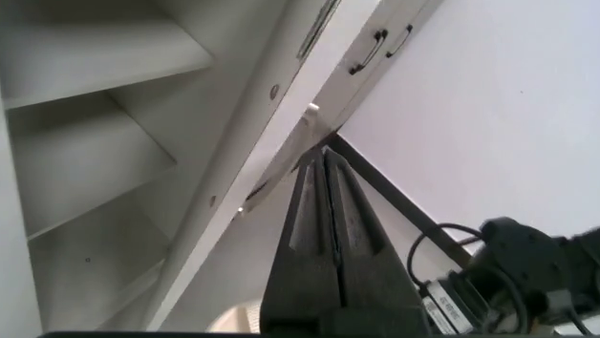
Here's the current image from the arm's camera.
Give the depth of the point at (x=463, y=45) relative to the camera. In millimeters, please. Digits only. 985
Estimate depth: the point at (x=514, y=184). In millimeters, please. Digits only. 1095
So how far away from us is the point at (x=546, y=109) in this picture (millimeters)? Digits only. 960
what depth is the point at (x=578, y=143) at
In millimeters, please. Digits only. 960
What distance is the point at (x=441, y=71) from the camera at (millimeters)? Digits only. 1045
Between the point at (x=472, y=112) and the point at (x=546, y=109), what's the distance (millimeters)? Digits only. 202
